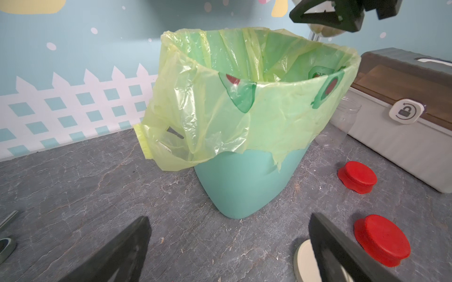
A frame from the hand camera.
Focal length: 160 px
1. The red lid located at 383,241 stays put; if you carried the green bag located at 250,88 there, would you move it right or left across the image?
right
2. Up or down in the image: which way must the red lid move to reach the green bag located at 250,88?
up
3. If someone dragged the red lid to the green bag located at 250,88, would that drag bring the object closer to the camera or farther from it?
closer
